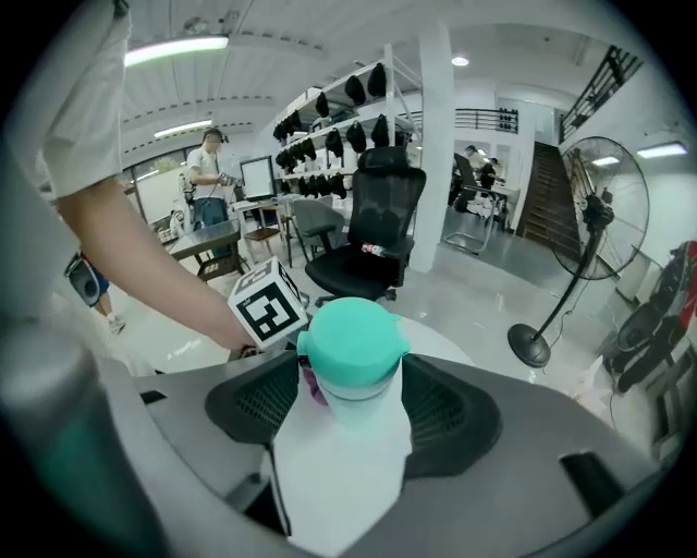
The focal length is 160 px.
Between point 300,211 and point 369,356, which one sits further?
point 300,211

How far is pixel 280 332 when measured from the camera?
170 mm

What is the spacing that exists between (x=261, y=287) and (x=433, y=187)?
168.6 centimetres

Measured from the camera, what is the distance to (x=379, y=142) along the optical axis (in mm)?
1005

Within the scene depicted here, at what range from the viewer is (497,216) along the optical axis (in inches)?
47.58

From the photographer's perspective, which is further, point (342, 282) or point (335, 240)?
point (335, 240)

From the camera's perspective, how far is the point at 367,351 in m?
0.081

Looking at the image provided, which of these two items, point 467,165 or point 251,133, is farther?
point 251,133

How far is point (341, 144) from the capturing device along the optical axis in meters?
1.285

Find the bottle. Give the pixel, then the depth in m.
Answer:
[346, 383], 0.078 m

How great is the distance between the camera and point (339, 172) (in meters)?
1.470

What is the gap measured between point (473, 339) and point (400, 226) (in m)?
1.021

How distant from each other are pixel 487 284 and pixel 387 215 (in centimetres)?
132.2

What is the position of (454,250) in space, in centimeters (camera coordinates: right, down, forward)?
(114.1, -23.5, 159.0)

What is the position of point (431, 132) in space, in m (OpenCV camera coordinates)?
(0.744, -1.245, 1.118)

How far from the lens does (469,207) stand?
1.394 m

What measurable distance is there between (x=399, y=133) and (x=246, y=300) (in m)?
1.407

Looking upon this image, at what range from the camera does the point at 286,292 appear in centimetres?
17.1
